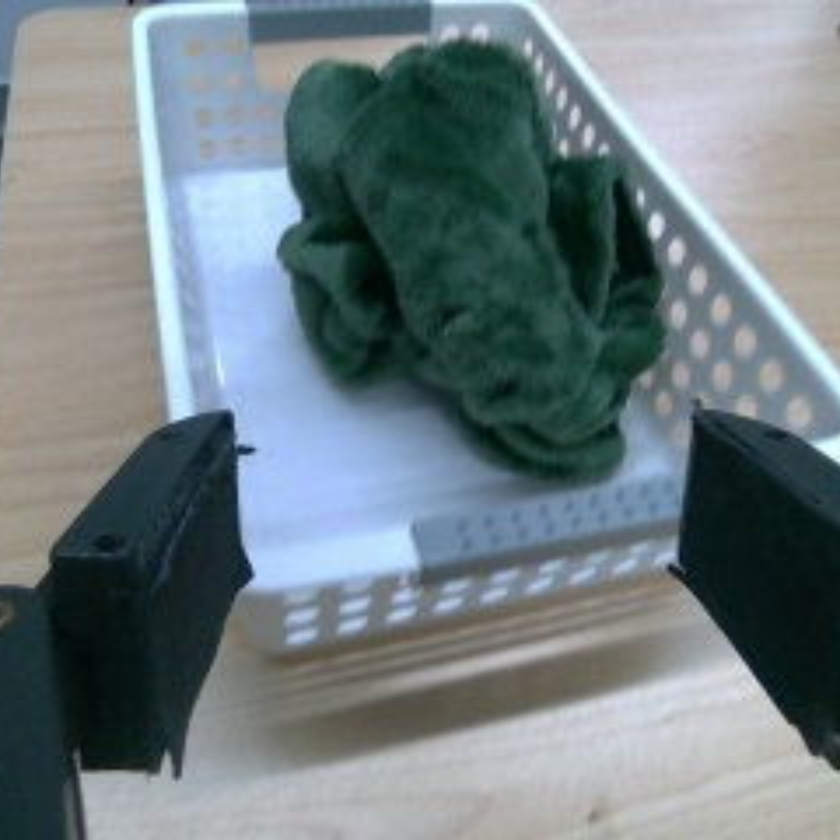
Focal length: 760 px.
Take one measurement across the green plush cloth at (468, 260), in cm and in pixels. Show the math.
Real size ≈ 12.4 cm
Endpoints: (281, 260), (652, 260)
Size in pixels = 652 − 281 = 371 px
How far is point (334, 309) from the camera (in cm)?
26.0
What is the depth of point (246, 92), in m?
0.332
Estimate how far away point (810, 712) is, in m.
0.077
